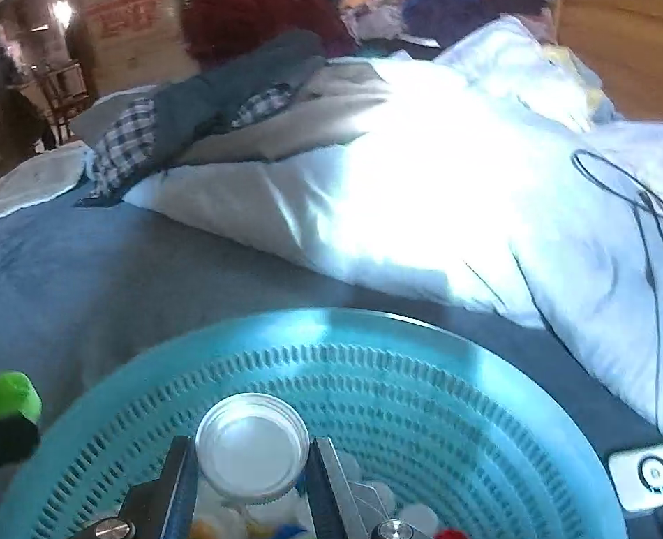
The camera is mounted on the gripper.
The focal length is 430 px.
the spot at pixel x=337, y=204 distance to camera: 61.0cm
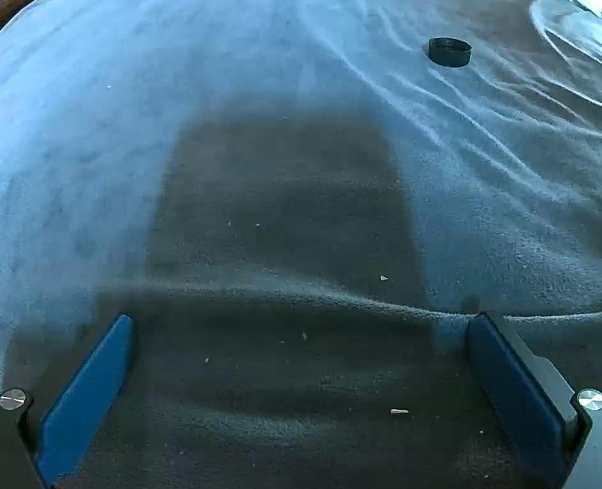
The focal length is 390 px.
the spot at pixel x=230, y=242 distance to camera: 13.1cm
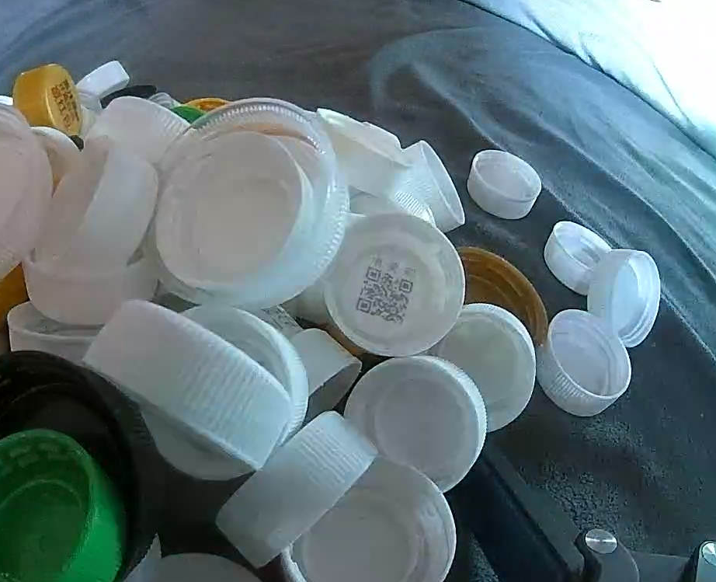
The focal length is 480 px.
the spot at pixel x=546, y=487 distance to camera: 11.7cm
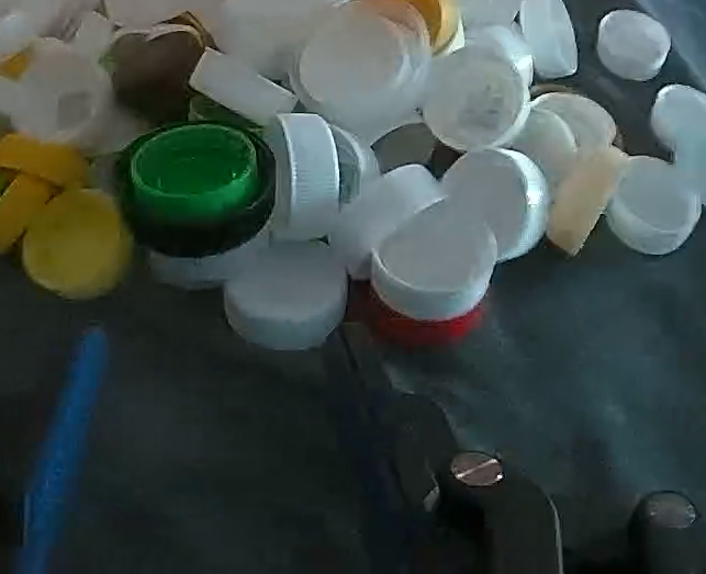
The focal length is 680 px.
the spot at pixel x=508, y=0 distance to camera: 22.2cm
